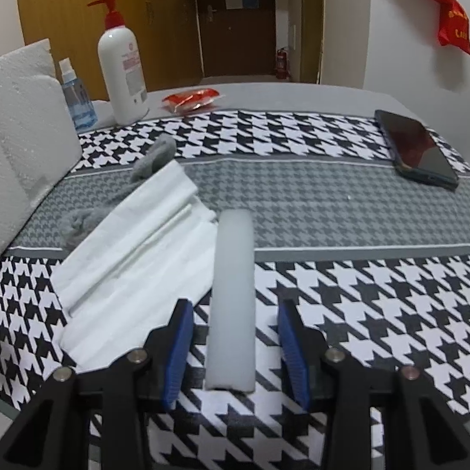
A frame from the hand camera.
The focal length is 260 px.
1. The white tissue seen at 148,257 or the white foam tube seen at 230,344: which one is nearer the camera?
white foam tube
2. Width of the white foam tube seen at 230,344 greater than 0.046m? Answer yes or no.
No
